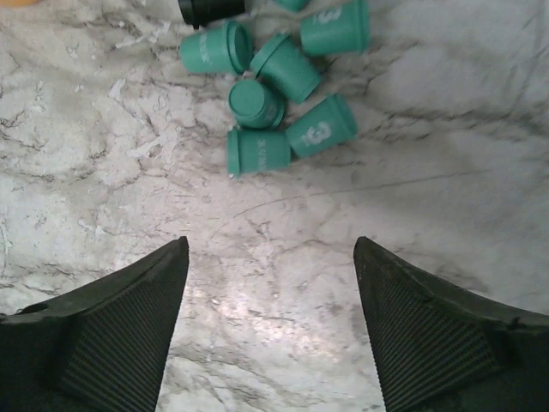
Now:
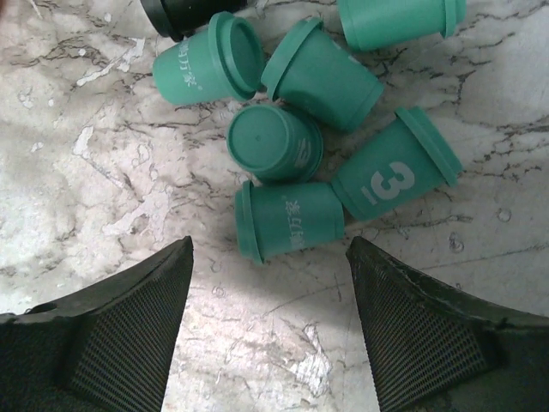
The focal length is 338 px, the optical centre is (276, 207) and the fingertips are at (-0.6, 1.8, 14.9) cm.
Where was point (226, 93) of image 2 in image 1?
[226, 70]
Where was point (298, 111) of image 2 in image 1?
[270, 86]
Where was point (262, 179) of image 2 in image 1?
[244, 127]
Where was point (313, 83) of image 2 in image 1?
[280, 71]
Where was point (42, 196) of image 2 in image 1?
[80, 125]
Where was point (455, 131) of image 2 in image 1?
[360, 111]
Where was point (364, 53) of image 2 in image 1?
[312, 57]
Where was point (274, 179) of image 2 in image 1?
[252, 128]
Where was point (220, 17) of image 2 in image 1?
[230, 23]
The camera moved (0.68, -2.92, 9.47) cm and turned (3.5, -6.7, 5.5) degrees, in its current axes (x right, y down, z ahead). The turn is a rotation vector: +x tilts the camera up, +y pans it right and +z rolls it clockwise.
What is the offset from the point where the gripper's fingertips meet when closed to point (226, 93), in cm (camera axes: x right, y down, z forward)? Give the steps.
Match in image 1: (226, 70)
Lens distortion: small
Without the rotation = (226, 70) rotated by (-3.5, 6.7, -5.5) degrees = (255, 98)
Shift in x = 255 - 226 = 29 px
Pixels from centre = 255 - 276 = -21 px
Depth = (focal length * move right - pixels from centre * move ahead) / shift = (338 * 0.68 - (-21) * 9.47) / 29 = (229.84 - (-198.87)) / 29 = 428.71 / 29 = 14.8 cm
Right of the camera = (x - centre x) * depth / focal length = (226 - 276) * 14.8 / 338 = -2.2 cm
Down from the camera = (y - centre y) * depth / focal length = (93 - 207) * 14.8 / 338 = -5.0 cm
From the fingertips = (right, down, depth) - fingertips = (-2.2, -5.0, 14.8) - (-0.6, 1.8, 14.9) = (-1.6, -6.8, -0.1) cm
Between the fingers? no
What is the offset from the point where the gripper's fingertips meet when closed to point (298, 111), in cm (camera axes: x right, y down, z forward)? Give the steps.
Match in image 1: (270, 86)
Lens distortion: small
Without the rotation = (270, 86) rotated by (-3.5, 6.7, -5.5) degrees = (299, 108)
Shift in y = 108 - 111 = -3 px, too small to triangulate
Depth ~ 14.3 cm
Right of the camera = (x - centre x) * depth / focal length = (298 - 276) * 14.3 / 338 = 0.9 cm
Down from the camera = (y - centre y) * depth / focal length = (111 - 207) * 14.3 / 338 = -4.1 cm
From the fingertips = (right, down, depth) - fingertips = (0.9, -4.1, 14.3) - (-0.6, 1.8, 14.9) = (1.5, -5.9, -0.6) cm
Between the fingers? no
